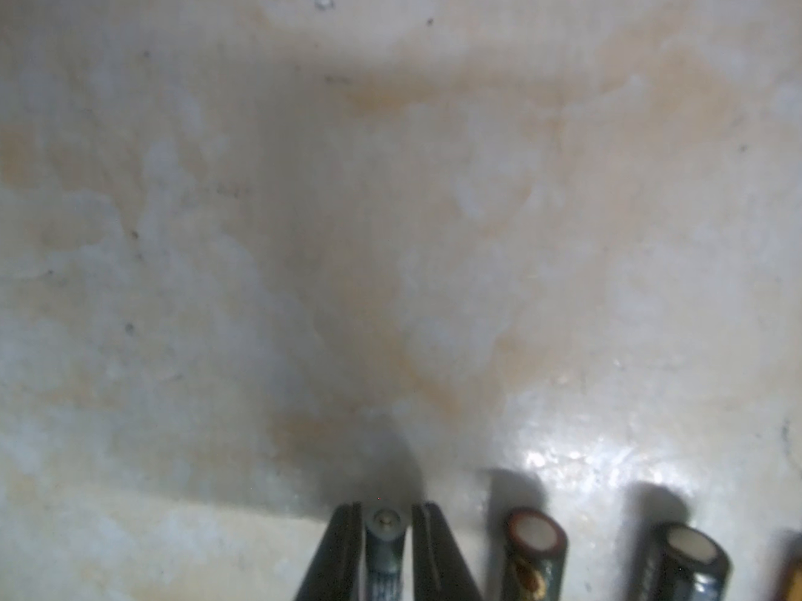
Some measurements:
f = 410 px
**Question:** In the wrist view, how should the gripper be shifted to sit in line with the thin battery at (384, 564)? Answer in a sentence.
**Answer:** 0.1 inches left and 0.2 inches down should do it.

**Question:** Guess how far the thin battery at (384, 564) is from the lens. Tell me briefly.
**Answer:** Around 3.6 inches.

